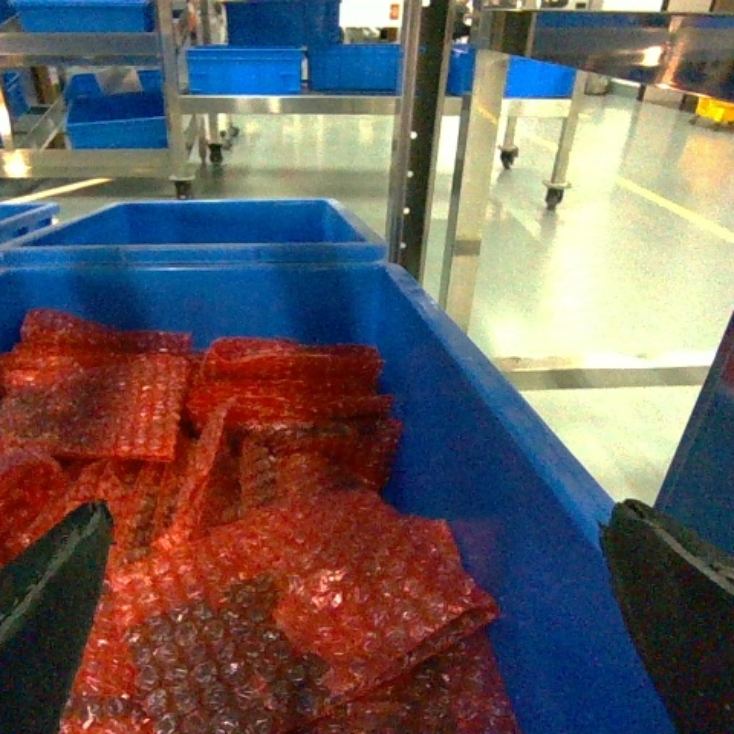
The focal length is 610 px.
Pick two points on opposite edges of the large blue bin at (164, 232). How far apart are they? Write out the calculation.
Real size ≈ 35.4 cm
Endpoints: (29, 234), (370, 230)
Size in pixels = √((370 − 29)² + (234 − 230)²) = 341 px
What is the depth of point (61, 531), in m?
0.088
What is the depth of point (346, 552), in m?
0.270
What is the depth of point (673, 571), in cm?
8.3
